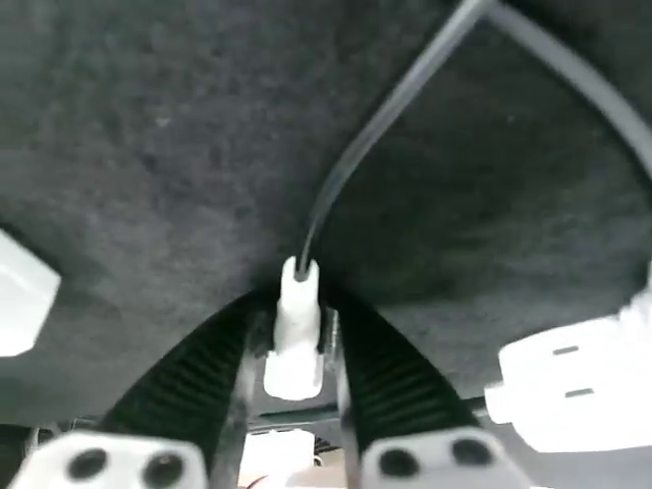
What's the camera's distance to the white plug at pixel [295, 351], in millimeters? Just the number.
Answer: 114
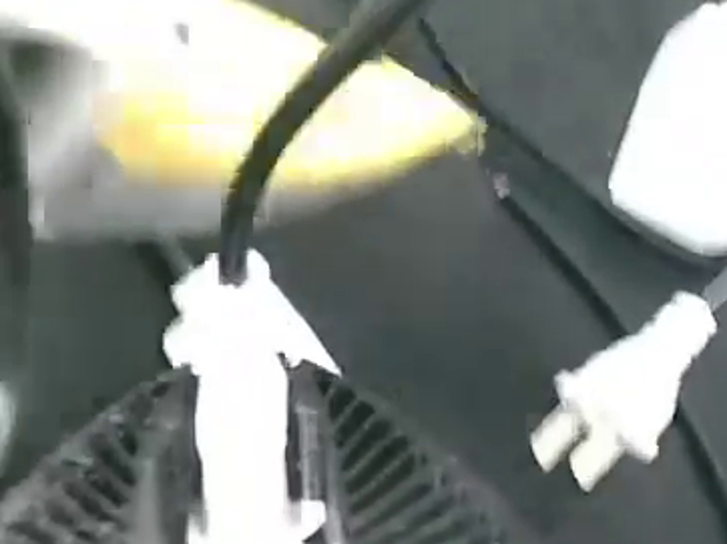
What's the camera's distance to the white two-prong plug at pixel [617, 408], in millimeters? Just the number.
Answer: 207
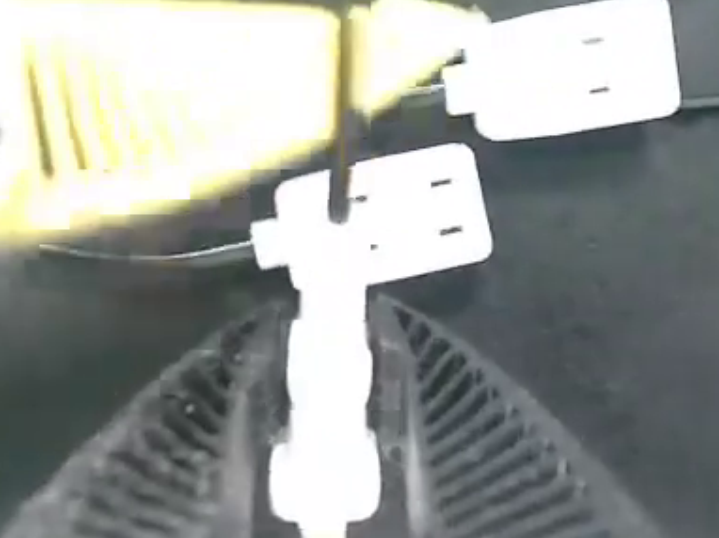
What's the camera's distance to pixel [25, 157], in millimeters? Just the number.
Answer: 80
